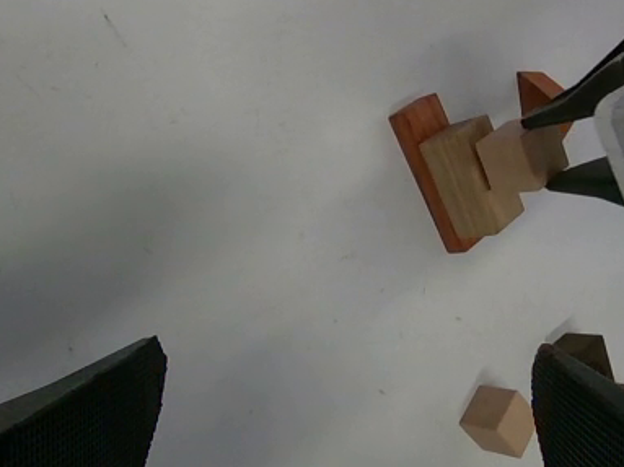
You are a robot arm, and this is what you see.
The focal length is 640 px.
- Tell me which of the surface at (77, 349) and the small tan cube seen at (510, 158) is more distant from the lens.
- the small tan cube seen at (510, 158)
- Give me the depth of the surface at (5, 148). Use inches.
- 10.0 inches
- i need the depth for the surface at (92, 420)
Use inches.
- 4.5 inches
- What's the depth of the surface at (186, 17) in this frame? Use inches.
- 11.8 inches
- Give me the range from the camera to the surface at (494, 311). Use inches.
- 15.7 inches
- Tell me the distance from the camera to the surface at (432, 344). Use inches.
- 14.5 inches
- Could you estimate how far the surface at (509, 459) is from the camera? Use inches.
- 15.7 inches
